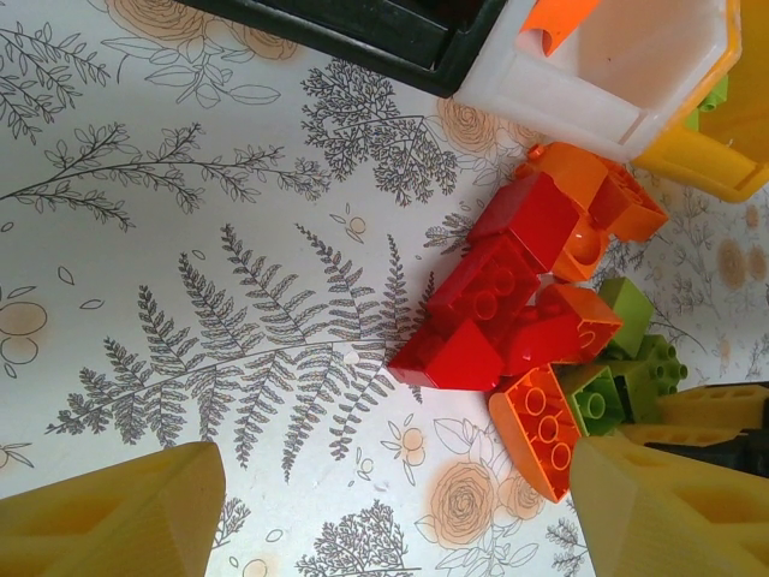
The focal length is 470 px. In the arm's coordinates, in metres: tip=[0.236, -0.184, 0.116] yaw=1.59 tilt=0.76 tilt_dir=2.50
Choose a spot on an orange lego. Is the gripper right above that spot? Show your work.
Orange lego: pixel (532, 417)
Spot straight below the gripper: (263, 406)
Offset right in the image ≈ 0.125 m
Offset up in the image ≈ -0.012 m
Image right, in the arm's axes = (cos(yaw), sin(yaw)) = (cos(1.59), sin(1.59)) = (-0.019, 1.000)
Image up, in the arm's axes = (-sin(yaw), cos(yaw)) = (-1.000, -0.019)
Move = offset right × image right + offset up × image up = 0.125 × (-0.019, 1.000) + (-0.012) × (-1.000, -0.019) = (0.010, 0.125) m
Target = tip + move = (0.236, -0.184) + (0.010, 0.125) = (0.246, -0.059) m
Length of the move = √(0.010² + 0.125²) = 0.125 m
Lined up (within 0.02 m)? 0.125 ≥ 0.02, so no
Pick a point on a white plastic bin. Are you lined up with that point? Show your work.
White plastic bin: pixel (623, 83)
Spot straight below the gripper: (263, 406)
Offset right in the image ≈ 0.185 m
Offset up in the image ≈ 0.165 m
Image right, in the arm's axes = (cos(yaw), sin(yaw)) = (cos(1.59), sin(1.59)) = (-0.019, 1.000)
Image up, in the arm's axes = (-sin(yaw), cos(yaw)) = (-1.000, -0.019)
Move = offset right × image right + offset up × image up = 0.185 × (-0.019, 1.000) + 0.165 × (-1.000, -0.019) = (-0.169, 0.182) m
Target = tip + move = (0.236, -0.184) + (-0.169, 0.182) = (0.067, -0.002) m
Length of the move = √((-0.169)² + 0.182²) = 0.248 m
Lined up (within 0.02 m)? 0.248 ≥ 0.02, so no
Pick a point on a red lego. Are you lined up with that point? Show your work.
Red lego: pixel (460, 361)
Spot straight below the gripper: (263, 406)
Offset right in the image ≈ 0.071 m
Offset up in the image ≈ 0.017 m
Image right, in the arm's axes = (cos(yaw), sin(yaw)) = (cos(1.59), sin(1.59)) = (-0.019, 1.000)
Image up, in the arm's axes = (-sin(yaw), cos(yaw)) = (-1.000, -0.019)
Move = offset right × image right + offset up × image up = 0.071 × (-0.019, 1.000) + 0.017 × (-1.000, -0.019) = (-0.018, 0.071) m
Target = tip + move = (0.236, -0.184) + (-0.018, 0.071) = (0.218, -0.113) m
Length of the move = √((-0.018)² + 0.071²) = 0.073 m
Lined up (within 0.02 m)? 0.073 ≥ 0.02, so no
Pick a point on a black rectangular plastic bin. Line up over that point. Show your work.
Black rectangular plastic bin: pixel (421, 42)
Spot straight below the gripper: (263, 406)
Offset right in the image ≈ 0.048 m
Offset up in the image ≈ 0.142 m
Image right, in the arm's axes = (cos(yaw), sin(yaw)) = (cos(1.59), sin(1.59)) = (-0.019, 1.000)
Image up, in the arm's axes = (-sin(yaw), cos(yaw)) = (-1.000, -0.019)
Move = offset right × image right + offset up × image up = 0.048 × (-0.019, 1.000) + 0.142 × (-1.000, -0.019) = (-0.143, 0.045) m
Target = tip + move = (0.236, -0.184) + (-0.143, 0.045) = (0.093, -0.139) m
Length of the move = √((-0.143)² + 0.045²) = 0.150 m
Lined up to begin with (within 0.02 m)? 0.150 ≥ 0.02, so no
